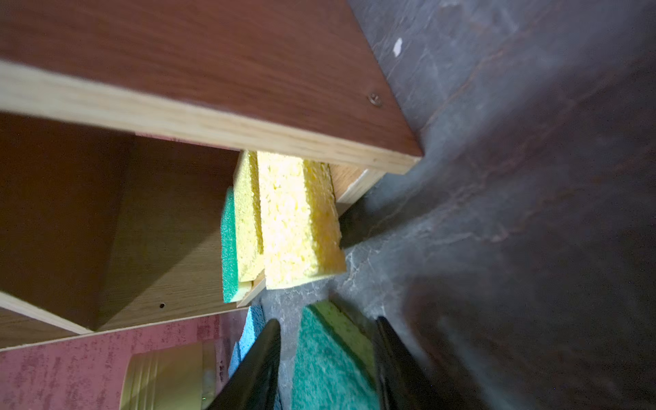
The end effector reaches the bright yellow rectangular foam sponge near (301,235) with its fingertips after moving 8 mm left, 27 mm up and 26 mm forward.
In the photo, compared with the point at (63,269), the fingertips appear lower.
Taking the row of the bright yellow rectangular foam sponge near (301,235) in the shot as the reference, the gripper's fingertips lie below it.
